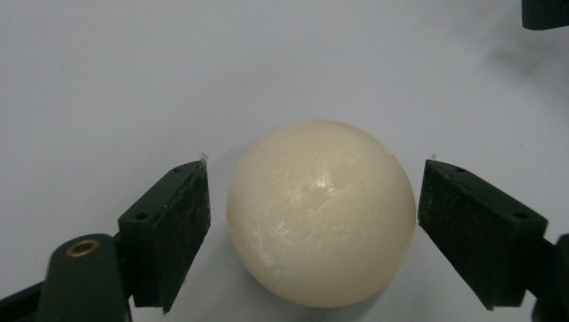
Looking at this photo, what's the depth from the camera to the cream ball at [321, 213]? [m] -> 0.093 m
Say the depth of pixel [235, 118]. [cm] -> 15.2 cm
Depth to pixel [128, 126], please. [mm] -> 149 mm
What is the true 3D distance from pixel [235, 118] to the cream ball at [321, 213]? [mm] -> 80 mm
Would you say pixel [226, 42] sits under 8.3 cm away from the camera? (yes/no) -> No
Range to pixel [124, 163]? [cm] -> 13.9 cm
